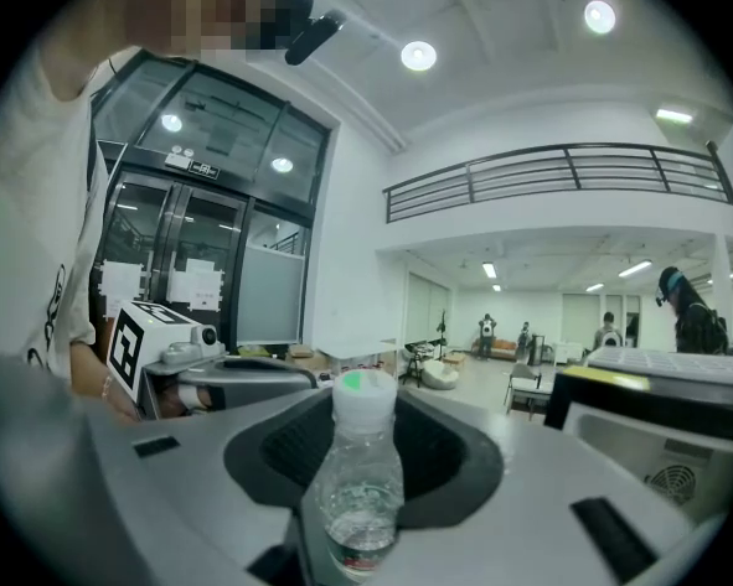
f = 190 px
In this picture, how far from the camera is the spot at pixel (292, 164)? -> ~246.3 centimeters.
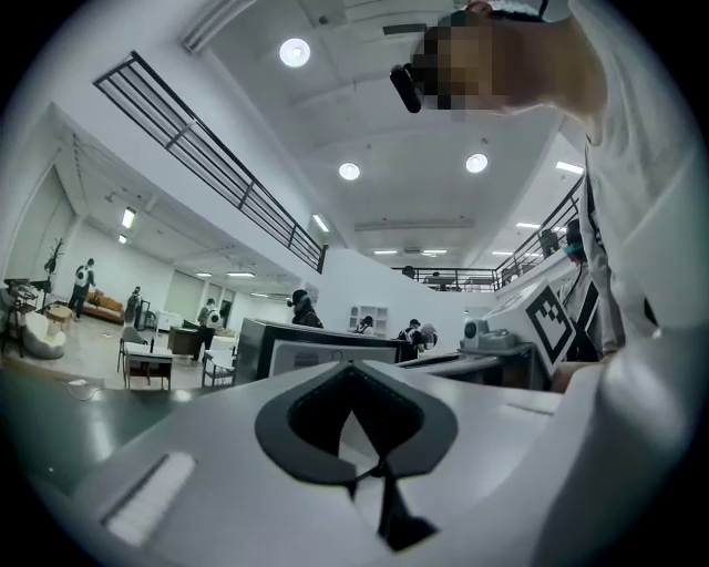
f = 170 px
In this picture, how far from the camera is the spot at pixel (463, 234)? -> ~629.6 centimeters.
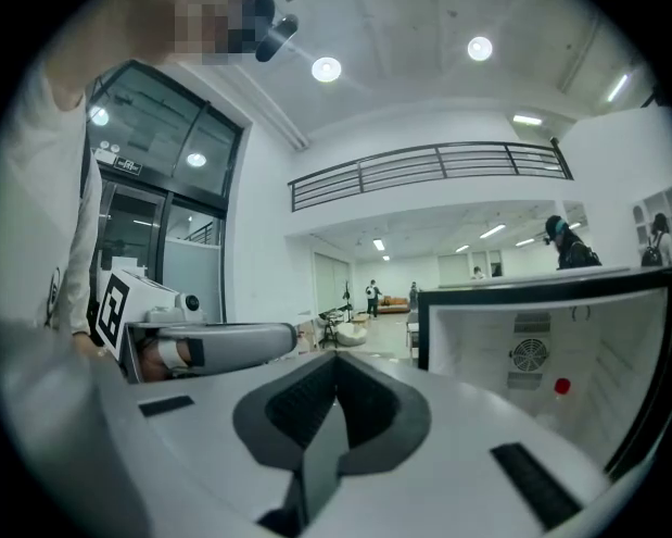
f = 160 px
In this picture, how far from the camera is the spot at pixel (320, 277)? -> ~498.7 centimeters.
